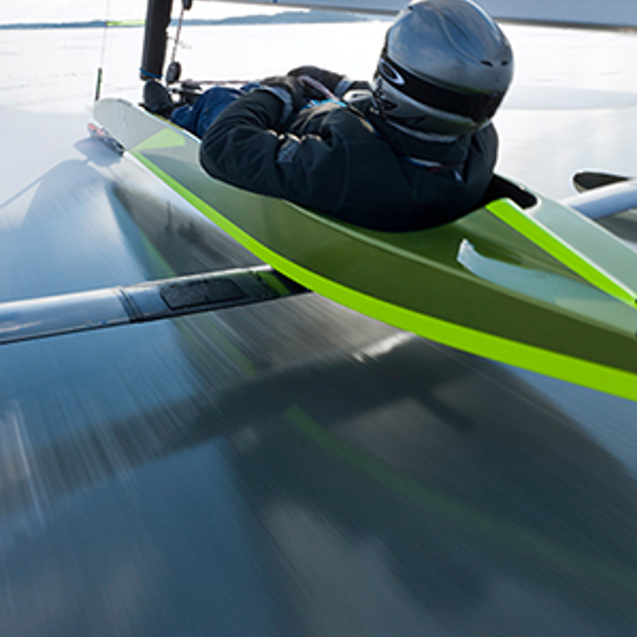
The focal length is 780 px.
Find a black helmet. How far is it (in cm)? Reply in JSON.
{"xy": [442, 67], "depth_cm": 141.6}
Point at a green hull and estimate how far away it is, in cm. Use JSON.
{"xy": [486, 286], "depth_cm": 136.6}
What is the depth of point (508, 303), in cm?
134.0
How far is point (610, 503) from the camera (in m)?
1.392
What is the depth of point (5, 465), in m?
1.389
